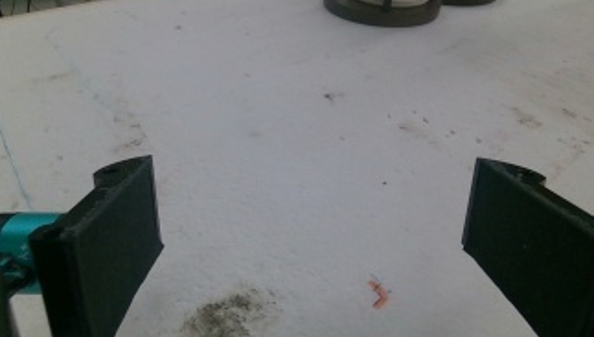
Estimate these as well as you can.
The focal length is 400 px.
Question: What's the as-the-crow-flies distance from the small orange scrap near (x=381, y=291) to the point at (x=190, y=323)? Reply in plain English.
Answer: Just about 66 mm.

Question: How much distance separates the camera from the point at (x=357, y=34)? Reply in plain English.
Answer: It's roughly 330 mm from the lens.

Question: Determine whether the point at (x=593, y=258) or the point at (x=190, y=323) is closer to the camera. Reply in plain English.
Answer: The closer one is the point at (x=593, y=258).

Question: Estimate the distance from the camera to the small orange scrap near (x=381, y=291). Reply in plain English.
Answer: That's 141 mm.

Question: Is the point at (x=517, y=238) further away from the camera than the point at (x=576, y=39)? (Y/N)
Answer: N

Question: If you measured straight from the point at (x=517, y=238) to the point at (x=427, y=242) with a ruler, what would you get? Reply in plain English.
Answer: 74 mm

